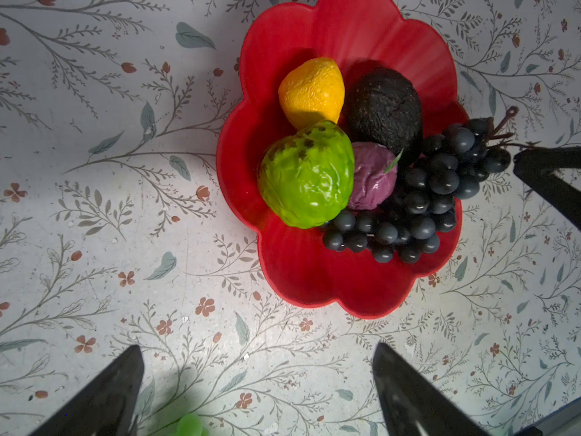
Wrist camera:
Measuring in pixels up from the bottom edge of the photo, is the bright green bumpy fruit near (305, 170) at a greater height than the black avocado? no
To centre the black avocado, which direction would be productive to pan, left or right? right
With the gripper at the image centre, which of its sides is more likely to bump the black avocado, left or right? right
